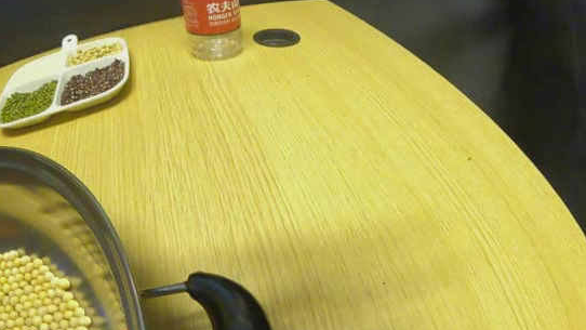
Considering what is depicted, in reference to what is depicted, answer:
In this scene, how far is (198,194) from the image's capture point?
0.723 ft

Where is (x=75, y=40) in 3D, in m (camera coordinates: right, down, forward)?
(-0.285, -0.208, 0.384)

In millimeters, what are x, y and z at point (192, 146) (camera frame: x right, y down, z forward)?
(-75, -16, 255)

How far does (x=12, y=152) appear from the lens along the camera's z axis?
5.55 inches

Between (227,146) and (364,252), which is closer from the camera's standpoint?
(364,252)

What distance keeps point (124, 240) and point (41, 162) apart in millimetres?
79

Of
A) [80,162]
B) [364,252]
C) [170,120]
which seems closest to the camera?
[364,252]

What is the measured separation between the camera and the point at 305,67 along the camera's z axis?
348mm

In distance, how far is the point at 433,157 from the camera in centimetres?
25.8

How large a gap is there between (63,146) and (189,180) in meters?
0.133

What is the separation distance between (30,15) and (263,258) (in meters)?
0.492

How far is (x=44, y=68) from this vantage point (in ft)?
1.103

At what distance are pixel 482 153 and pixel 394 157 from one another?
91mm

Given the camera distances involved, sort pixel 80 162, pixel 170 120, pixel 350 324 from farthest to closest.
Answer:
pixel 170 120 > pixel 80 162 > pixel 350 324

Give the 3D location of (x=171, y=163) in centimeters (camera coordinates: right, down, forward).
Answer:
(-8.8, -0.2, 24.0)

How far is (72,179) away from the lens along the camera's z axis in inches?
5.08

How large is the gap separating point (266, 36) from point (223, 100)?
15.7cm

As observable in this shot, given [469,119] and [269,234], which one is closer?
[269,234]

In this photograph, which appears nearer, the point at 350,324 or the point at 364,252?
the point at 350,324

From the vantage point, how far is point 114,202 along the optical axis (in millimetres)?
211

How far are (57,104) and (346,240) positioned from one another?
0.972 ft

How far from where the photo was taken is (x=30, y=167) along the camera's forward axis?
5.47 inches

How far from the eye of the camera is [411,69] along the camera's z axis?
14.15 inches
